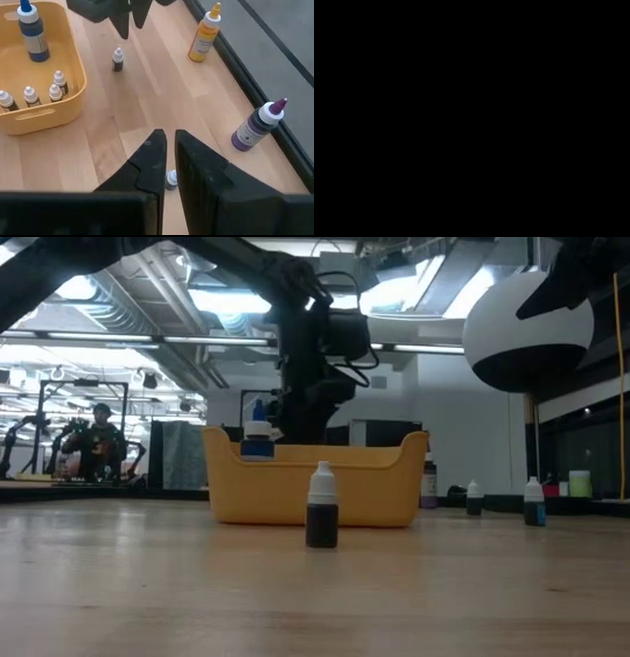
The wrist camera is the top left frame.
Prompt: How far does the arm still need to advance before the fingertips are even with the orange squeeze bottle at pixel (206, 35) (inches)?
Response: 14.1 inches ahead.

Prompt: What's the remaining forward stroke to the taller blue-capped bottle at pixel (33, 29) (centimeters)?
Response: The taller blue-capped bottle at pixel (33, 29): 30.5 centimeters.

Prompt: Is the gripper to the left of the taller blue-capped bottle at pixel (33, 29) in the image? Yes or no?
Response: No

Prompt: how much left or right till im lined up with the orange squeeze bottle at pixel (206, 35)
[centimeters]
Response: That's 9.6 centimeters to the right.

